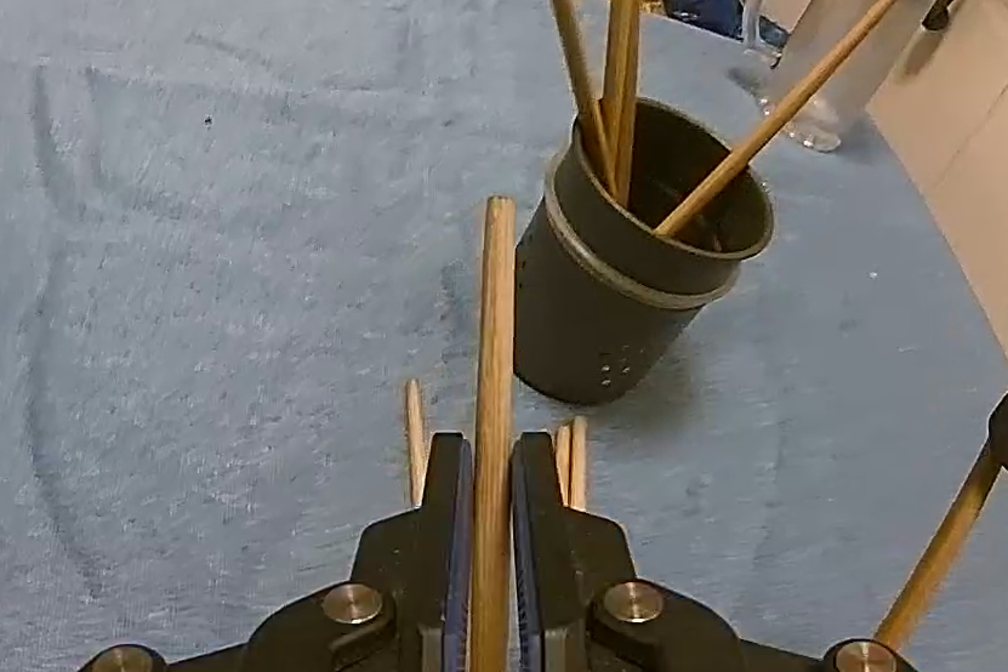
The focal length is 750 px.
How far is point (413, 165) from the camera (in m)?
0.372
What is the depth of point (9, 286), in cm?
25.2
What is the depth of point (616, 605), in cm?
7.7
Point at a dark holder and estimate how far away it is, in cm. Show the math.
Location: (609, 289)
Edges: (544, 194), (690, 318)
Apparent size = sqrt((690 - 544)^2 + (318 - 194)^2) = 192 px
Actual size: about 6.8 cm
Depth = focal length * actual size / apparent size = 750 * 6.8 / 192 = 26.6 cm
